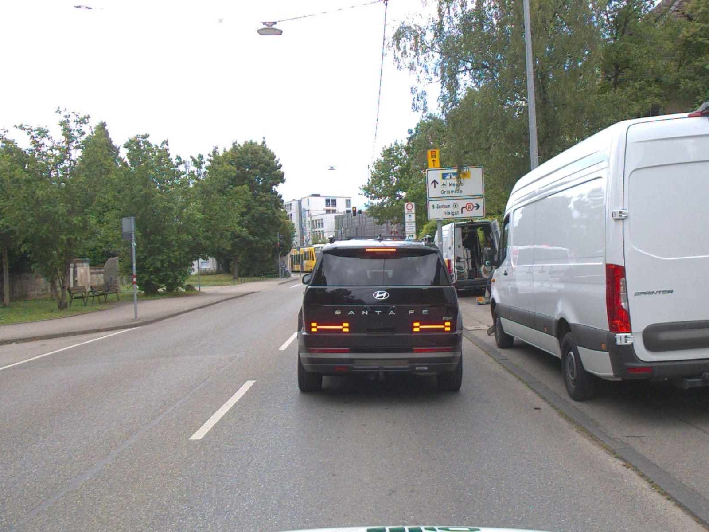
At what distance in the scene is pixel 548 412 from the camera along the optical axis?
709cm

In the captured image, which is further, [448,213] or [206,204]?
[206,204]

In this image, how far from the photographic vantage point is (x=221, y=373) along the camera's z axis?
9606 millimetres

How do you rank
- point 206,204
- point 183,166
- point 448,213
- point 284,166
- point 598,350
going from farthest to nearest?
point 284,166 → point 206,204 → point 183,166 → point 448,213 → point 598,350

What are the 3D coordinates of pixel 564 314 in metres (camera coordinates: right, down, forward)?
(2.28, 0.50, 7.69)

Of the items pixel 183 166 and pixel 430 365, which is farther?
pixel 183 166

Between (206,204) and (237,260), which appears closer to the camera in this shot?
(206,204)

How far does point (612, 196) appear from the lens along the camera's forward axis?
6.21m

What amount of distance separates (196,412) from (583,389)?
3936 millimetres

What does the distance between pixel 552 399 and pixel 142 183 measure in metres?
29.3

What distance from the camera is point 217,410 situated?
7.30 meters

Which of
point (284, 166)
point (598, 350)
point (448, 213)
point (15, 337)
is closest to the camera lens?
point (598, 350)

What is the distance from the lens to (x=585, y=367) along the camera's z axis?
7144 millimetres

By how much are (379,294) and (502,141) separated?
15.3 meters

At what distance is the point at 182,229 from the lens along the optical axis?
1393 inches

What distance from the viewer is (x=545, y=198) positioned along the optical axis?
8673 millimetres

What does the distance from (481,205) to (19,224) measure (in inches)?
615

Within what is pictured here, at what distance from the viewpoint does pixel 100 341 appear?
53.3 ft

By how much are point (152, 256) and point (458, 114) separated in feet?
58.7

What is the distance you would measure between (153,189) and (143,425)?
28131 mm

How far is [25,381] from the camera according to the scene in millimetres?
10284

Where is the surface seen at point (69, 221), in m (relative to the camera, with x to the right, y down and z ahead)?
(-9.29, -1.40, 23.78)

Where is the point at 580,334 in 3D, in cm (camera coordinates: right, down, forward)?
(234, 68, 731)
